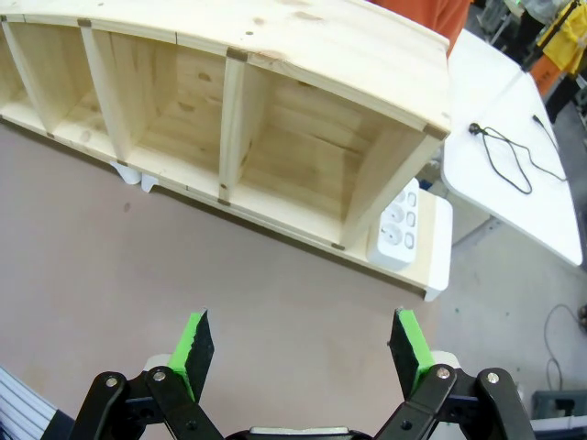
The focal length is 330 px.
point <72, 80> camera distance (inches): 18.6
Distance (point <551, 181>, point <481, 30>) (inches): 188.7
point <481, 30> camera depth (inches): 158.7
